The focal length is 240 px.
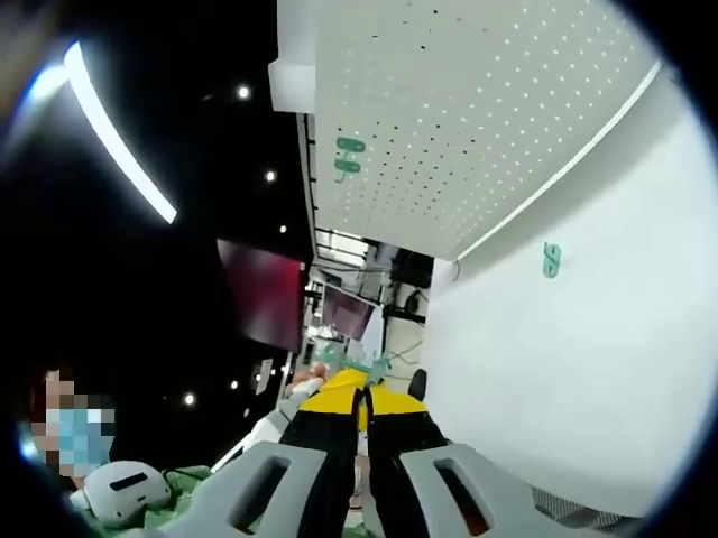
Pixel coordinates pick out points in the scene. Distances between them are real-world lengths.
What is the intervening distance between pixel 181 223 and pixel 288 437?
2933 millimetres

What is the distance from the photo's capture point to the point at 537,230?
0.962 feet

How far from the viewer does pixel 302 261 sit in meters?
0.75

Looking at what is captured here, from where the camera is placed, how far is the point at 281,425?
7.49 inches

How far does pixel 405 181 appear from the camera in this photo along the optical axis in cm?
37.4

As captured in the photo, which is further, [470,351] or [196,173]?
[196,173]

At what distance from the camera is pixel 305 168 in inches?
165.28

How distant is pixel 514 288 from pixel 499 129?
0.25 metres

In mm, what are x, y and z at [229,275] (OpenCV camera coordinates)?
(-526, -9, 831)

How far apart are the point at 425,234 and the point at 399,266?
7.509ft

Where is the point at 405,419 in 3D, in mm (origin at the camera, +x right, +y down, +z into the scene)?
(15, 50, 71)

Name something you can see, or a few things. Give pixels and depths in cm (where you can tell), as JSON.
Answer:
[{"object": "white headset", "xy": [123, 490]}, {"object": "mounting plate", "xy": [481, 112], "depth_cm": 21.0}]

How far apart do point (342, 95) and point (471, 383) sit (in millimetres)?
503

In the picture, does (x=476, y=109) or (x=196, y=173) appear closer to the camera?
(x=476, y=109)

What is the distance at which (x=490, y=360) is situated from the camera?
342 millimetres

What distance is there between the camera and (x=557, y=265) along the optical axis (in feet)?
0.78

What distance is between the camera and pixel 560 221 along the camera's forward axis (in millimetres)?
241

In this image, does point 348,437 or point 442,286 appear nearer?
point 348,437
